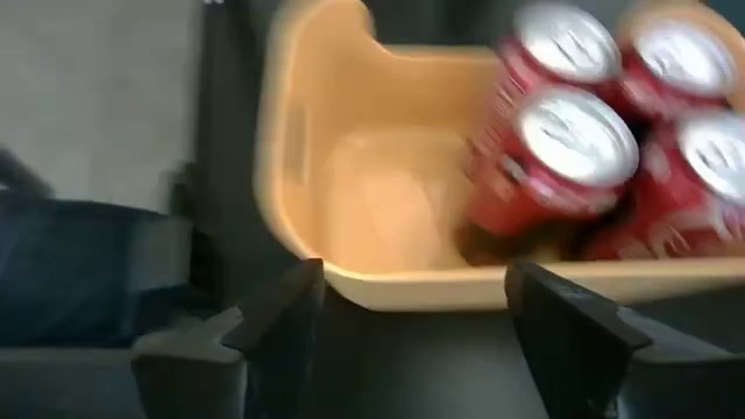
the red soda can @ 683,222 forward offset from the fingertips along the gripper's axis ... 6.8 centimeters
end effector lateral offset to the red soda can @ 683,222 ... 13.4 centimeters to the right
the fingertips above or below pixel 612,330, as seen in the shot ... above
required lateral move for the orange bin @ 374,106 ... left
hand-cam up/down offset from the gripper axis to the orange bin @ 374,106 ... 2.9 centimeters up
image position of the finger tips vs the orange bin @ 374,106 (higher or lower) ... lower
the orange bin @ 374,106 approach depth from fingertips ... 20.8 centimeters
